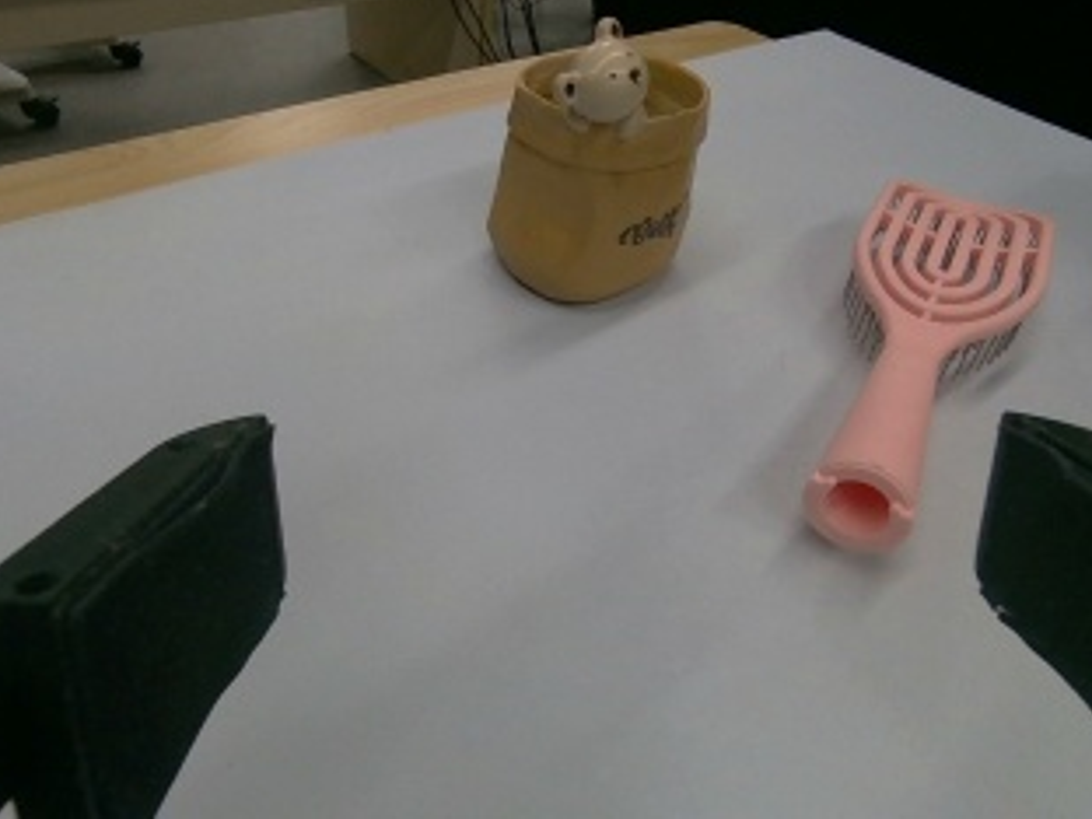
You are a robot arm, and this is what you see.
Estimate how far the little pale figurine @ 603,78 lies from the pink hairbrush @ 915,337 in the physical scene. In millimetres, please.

My estimate is 147 millimetres.

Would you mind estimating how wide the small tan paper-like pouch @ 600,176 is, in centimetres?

7.4 centimetres, roughly.

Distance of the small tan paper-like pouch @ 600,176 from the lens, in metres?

Estimated at 0.276 metres.

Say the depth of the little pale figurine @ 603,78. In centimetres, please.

The depth is 24.6 centimetres.

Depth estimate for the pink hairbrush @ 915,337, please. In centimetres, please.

That's 28.0 centimetres.

